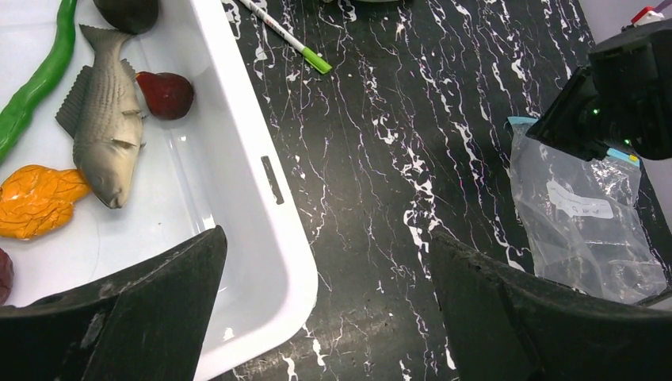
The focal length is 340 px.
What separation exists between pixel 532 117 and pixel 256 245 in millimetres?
514

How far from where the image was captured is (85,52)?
0.36m

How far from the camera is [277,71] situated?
43.3cm

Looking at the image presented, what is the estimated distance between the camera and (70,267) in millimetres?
311

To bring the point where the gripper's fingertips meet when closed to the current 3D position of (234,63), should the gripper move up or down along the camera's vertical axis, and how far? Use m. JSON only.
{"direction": "up", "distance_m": 0.117}

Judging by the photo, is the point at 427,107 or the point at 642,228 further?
the point at 642,228

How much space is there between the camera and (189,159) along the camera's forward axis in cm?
36.6

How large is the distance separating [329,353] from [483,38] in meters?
0.55

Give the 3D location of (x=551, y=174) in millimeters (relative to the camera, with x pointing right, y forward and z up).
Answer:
(358, 549, 32)

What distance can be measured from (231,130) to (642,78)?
35.5 centimetres

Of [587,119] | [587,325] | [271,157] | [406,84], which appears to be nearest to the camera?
[587,325]

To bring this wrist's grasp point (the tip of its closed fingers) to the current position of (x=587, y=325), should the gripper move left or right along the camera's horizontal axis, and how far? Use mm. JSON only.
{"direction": "right", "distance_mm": 44}

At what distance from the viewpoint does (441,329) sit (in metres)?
0.42

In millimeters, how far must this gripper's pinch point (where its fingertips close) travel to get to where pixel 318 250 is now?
253

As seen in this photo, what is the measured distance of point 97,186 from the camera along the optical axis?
0.985 feet

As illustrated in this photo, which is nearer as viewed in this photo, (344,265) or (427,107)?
(344,265)

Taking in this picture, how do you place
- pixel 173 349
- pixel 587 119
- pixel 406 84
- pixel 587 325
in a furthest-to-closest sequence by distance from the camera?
1. pixel 406 84
2. pixel 587 119
3. pixel 173 349
4. pixel 587 325

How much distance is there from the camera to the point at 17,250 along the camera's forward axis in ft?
0.99

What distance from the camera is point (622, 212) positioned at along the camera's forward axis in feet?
1.82

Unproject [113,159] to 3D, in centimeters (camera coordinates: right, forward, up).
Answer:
(-19.4, 30.5, 3.0)

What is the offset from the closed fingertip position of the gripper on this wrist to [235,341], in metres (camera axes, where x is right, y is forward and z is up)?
(-0.058, 0.067, -0.075)

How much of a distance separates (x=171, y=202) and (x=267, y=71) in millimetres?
199

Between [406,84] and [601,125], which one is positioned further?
[406,84]

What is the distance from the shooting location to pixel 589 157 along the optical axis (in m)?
0.43

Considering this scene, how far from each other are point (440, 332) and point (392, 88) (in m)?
0.33

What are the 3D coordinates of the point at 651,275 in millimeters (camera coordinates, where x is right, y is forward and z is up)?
(531, 558, -134)

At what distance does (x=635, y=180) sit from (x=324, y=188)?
1.818ft
